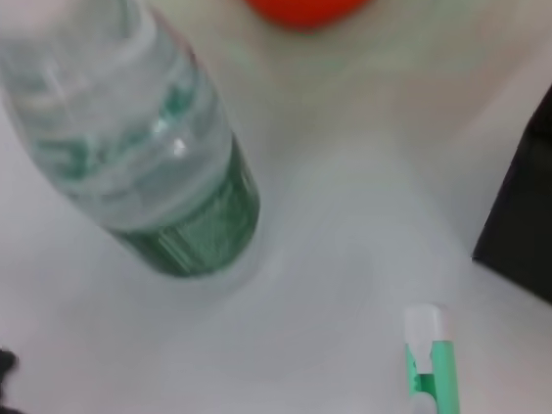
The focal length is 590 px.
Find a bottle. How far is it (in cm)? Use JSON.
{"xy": [157, 150], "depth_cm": 17.4}
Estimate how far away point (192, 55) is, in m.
0.183
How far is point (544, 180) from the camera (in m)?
0.175
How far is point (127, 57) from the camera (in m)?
0.156
